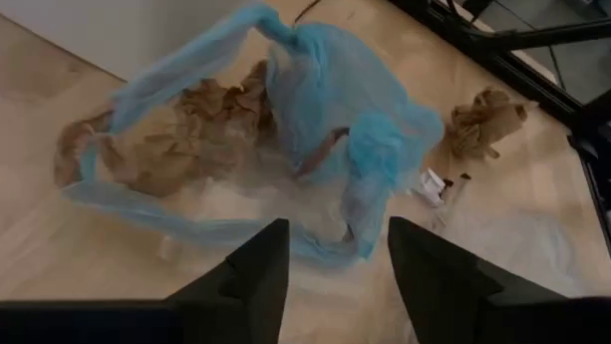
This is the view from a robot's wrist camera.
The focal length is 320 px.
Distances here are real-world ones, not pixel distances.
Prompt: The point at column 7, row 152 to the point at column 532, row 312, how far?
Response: About 24.5 cm.

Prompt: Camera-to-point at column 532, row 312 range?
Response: About 4.6 cm.

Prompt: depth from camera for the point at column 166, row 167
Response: About 17.4 cm.

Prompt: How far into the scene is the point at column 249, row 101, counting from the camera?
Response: About 22.0 cm.

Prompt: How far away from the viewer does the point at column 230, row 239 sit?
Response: About 19.6 cm.

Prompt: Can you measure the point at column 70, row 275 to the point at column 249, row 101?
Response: About 14.1 cm.

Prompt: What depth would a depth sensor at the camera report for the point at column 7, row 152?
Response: About 18.3 cm.

